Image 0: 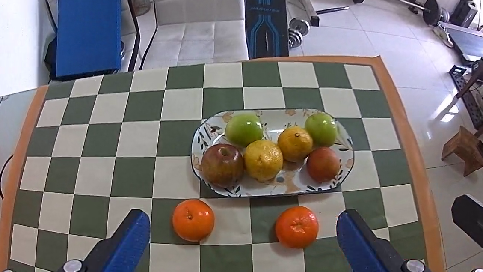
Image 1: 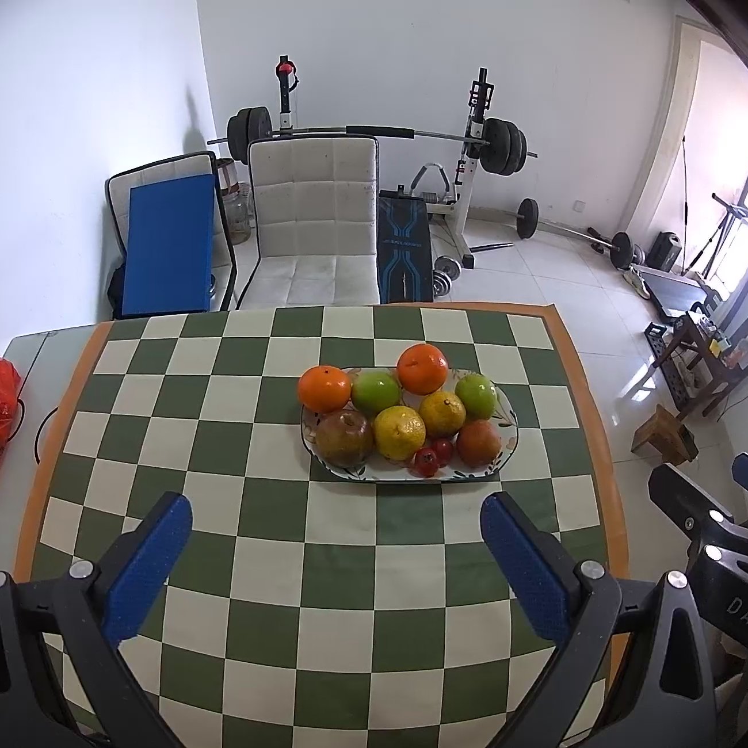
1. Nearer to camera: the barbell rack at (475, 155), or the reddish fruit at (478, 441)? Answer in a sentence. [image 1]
The nearer to the camera, of the barbell rack at (475, 155) and the reddish fruit at (478, 441), is the reddish fruit.
